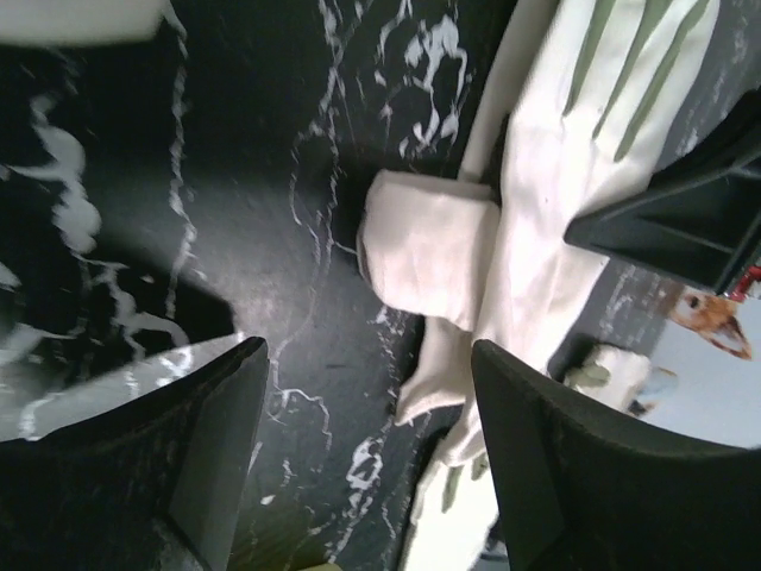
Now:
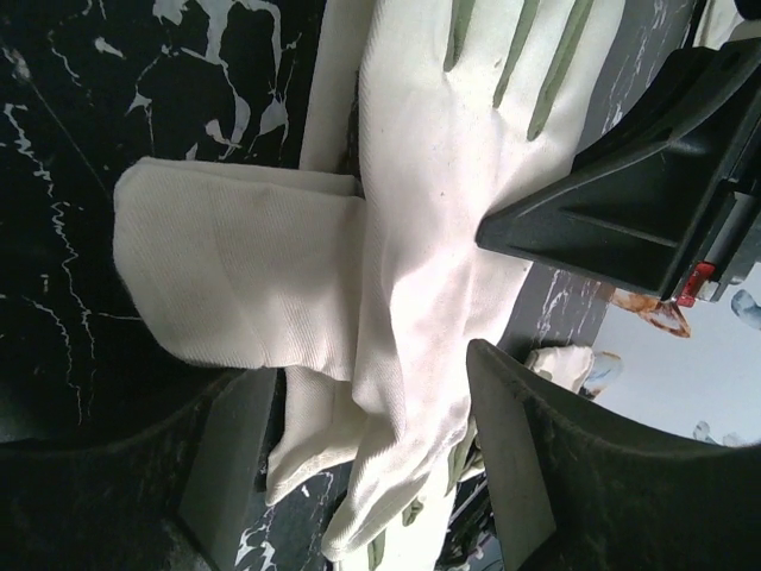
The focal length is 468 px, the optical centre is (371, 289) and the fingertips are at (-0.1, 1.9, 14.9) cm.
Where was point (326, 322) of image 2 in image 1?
[463, 288]
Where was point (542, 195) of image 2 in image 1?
[622, 205]
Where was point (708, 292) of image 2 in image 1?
[756, 290]
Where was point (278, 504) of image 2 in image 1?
[397, 427]
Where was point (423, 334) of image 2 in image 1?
[520, 307]
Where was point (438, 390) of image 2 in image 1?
[526, 353]
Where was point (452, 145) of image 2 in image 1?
[559, 167]
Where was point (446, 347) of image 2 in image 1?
[535, 320]
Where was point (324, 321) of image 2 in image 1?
[462, 287]
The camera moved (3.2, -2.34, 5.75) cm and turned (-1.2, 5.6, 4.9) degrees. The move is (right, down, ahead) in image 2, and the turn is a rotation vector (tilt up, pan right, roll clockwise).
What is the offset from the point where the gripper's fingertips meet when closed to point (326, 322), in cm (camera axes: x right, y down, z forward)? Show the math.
In image 1: (463, 288)
Lens distortion: small
With the camera's turn undone = (463, 288) rotated by (1.2, -5.6, -4.9) degrees = (415, 272)
Shift in x = 415 - 326 = 89 px
Pixels from centre = 415 - 371 = 44 px
Depth = (focal length * move right - pixels from centre * move ahead) / shift = (468 * 3.2 - 44 * 5.75) / 89 = (1497.6 - 253) / 89 = 1244.6 / 89 = 14.0 cm
Right of the camera = (x - centre x) * depth / focal length = (326 - 371) * 14.0 / 468 = -1.3 cm
Down from the camera = (y - centre y) * depth / focal length = (322 - 289) * 14.0 / 468 = 1.0 cm
From the fingertips = (right, down, depth) - fingertips = (-1.3, 1.0, 14.0) - (-0.1, 1.9, 14.9) = (-1.2, -0.9, -0.9) cm
Is that point where the fingertips would close? maybe
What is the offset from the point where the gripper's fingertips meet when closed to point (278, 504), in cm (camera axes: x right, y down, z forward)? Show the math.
In image 1: (397, 427)
Lens distortion: small
With the camera's turn undone = (397, 427) rotated by (1.2, -5.6, -4.9) degrees = (362, 415)
Shift in y = 415 - 504 = -89 px
Pixels from centre = 415 - 289 = 126 px
Depth = (focal length * move down - pixels from centre * move ahead) / shift = (468 * (-2.34) - 126 * 5.75) / (-89) = (-1095.12 - 724.5) / (-89) = -1819.62 / (-89) = 20.4 cm
Right of the camera = (x - centre x) * depth / focal length = (278 - 371) * 20.4 / 468 = -4.1 cm
Down from the camera = (y - centre y) * depth / focal length = (504 - 289) * 20.4 / 468 = 9.4 cm
From the fingertips = (right, down, depth) - fingertips = (-4.1, 9.4, 20.4) - (-0.1, 1.9, 14.9) = (-4.0, 7.5, 5.5) cm
Is that point where the fingertips would close? no
